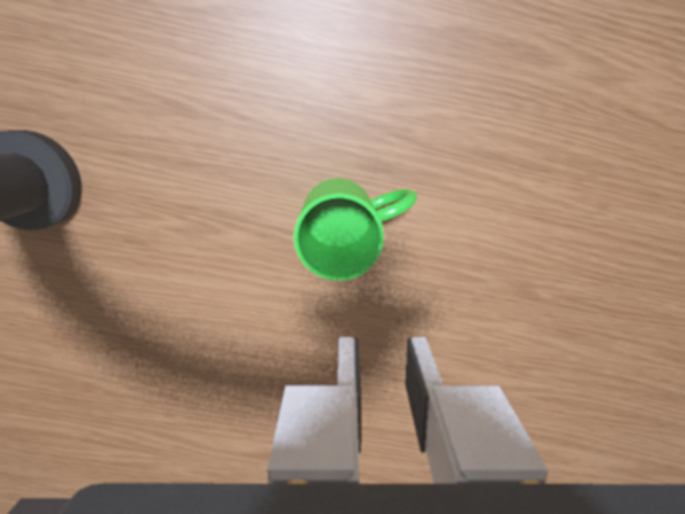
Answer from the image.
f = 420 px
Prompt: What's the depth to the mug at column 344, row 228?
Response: 41.2 centimeters

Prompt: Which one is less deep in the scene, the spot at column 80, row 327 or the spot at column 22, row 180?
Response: the spot at column 22, row 180

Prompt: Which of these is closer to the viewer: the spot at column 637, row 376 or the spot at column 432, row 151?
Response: the spot at column 432, row 151

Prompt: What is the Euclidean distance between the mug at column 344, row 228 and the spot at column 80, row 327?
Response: 29.7 centimeters

